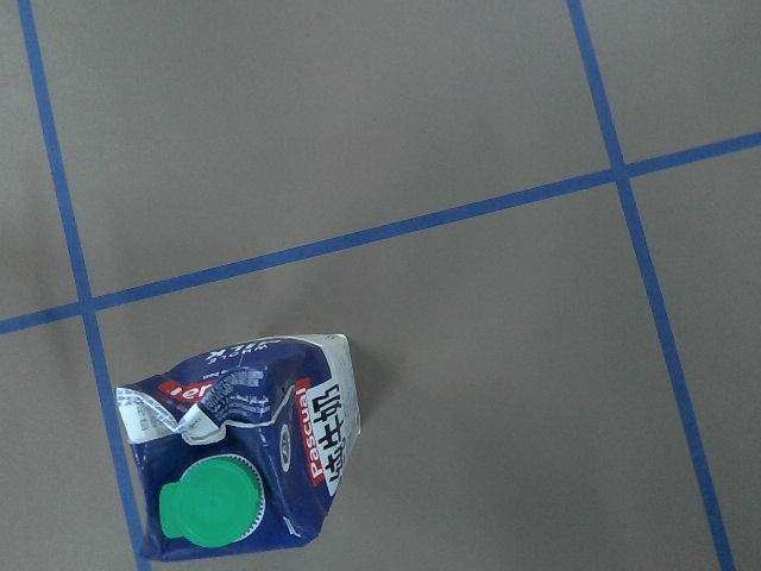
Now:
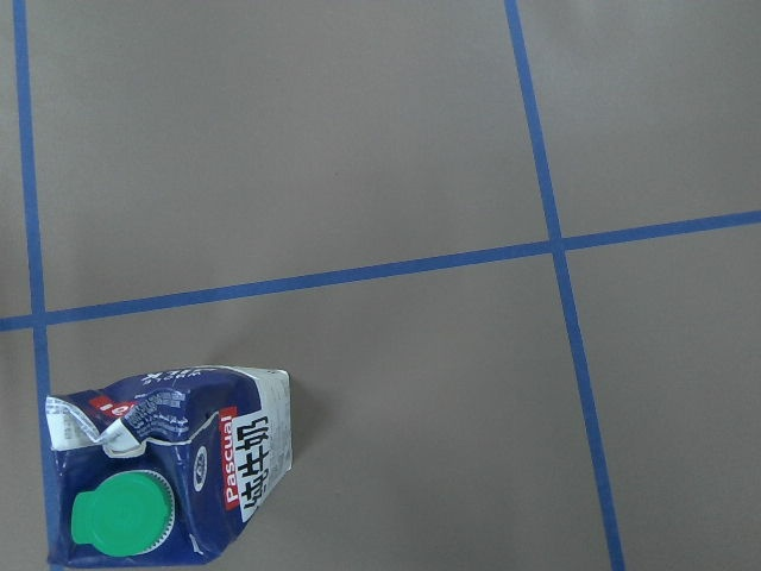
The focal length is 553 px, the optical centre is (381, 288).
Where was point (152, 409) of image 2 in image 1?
[228, 391]
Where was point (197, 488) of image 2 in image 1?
[285, 468]
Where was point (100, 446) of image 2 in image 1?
[179, 434]
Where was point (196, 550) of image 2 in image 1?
[292, 532]
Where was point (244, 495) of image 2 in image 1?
[328, 468]
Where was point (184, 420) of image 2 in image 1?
[265, 399]
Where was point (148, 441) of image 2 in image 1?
[227, 424]
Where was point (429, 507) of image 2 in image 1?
[506, 460]
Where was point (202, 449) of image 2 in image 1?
[285, 427]
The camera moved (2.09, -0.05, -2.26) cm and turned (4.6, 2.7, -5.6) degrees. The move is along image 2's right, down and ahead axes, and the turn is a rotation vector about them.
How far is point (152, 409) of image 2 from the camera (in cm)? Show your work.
Match in image 1: (228, 391)
Lens distortion: small
With the camera's turn undone = (228, 391) rotated by (-4.6, -2.7, 5.6) degrees = (185, 422)
Shift in x = 185 - 152 = 33 px
Pixels from centre = 185 - 381 = -196 px
Depth = (focal length × move right - pixels from centre × move ahead) / shift = (553 × 2.09 - (-196) × (-2.26)) / 33 = (1155.77 - 442.96) / 33 = 712.81 / 33 = 21.6 cm
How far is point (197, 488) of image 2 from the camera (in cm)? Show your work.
Match in image 1: (285, 468)
Lens distortion: small
With the camera's turn undone = (285, 468) rotated by (-4.6, -2.7, 5.6) degrees = (235, 509)
Shift in x = 235 - 197 = 38 px
Pixels from centre = 235 - 381 = -146 px
Depth = (focal length × move right - pixels from centre × move ahead) / shift = (553 × 2.09 - (-146) × (-2.26)) / 38 = (1155.77 - 329.96) / 38 = 825.81 / 38 = 21.7 cm
